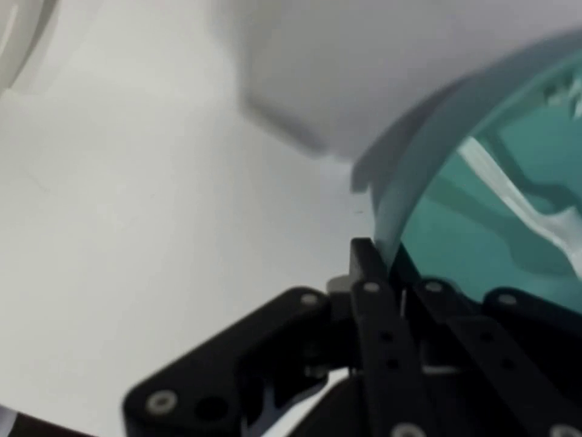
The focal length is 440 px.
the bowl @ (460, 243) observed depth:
0.205 m.
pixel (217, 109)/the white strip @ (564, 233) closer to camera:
Pixel (217, 109).
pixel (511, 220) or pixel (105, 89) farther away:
Pixel (511, 220).
